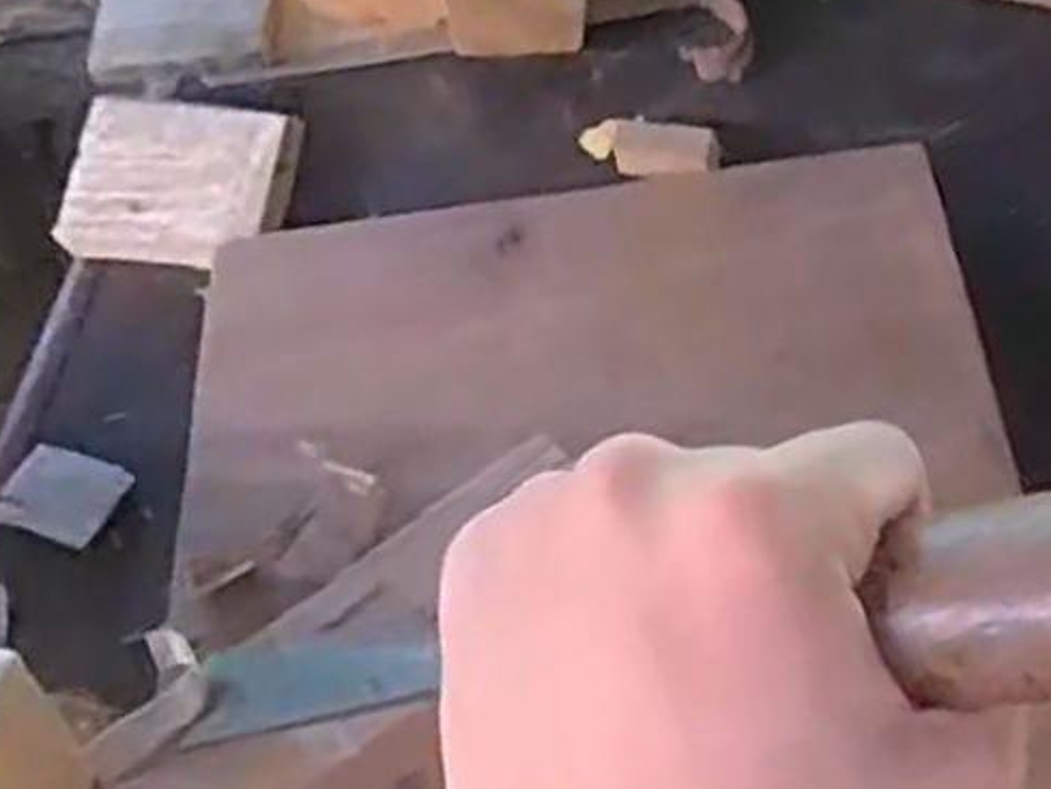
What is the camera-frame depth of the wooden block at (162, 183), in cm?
47.1
